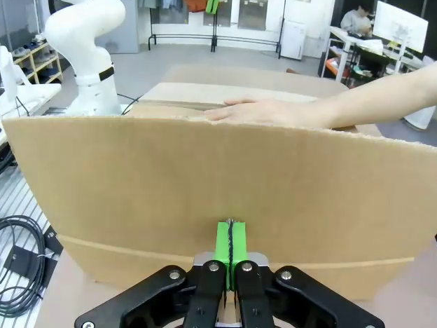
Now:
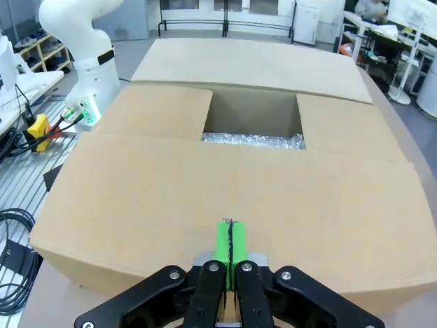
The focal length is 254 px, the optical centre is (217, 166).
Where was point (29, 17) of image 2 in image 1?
[22, 27]
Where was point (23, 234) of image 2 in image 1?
[28, 239]
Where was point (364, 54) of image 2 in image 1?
[350, 68]
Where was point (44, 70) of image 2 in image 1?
[37, 81]
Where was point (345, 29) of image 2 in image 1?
[331, 44]
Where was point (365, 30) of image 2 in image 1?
[350, 45]
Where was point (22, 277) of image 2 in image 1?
[28, 280]
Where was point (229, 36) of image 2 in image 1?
[217, 52]
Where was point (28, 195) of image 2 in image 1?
[31, 202]
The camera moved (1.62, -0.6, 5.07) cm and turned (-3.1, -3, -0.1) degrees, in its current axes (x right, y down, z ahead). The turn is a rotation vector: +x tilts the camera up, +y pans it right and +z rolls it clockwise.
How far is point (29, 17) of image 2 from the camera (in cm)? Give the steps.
In image 1: (22, 27)
Lens distortion: too large to triangulate
Depth ≈ 210.7 cm
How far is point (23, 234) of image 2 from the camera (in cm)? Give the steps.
In image 1: (28, 239)
Lens distortion: too large to triangulate
Depth ≈ 41.4 cm
